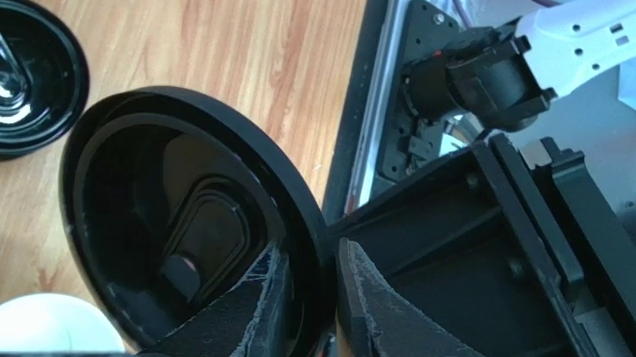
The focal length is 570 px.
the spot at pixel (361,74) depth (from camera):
560 mm
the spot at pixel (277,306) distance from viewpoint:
100 mm
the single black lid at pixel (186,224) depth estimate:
158 mm
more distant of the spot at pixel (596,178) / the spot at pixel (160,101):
the spot at pixel (596,178)
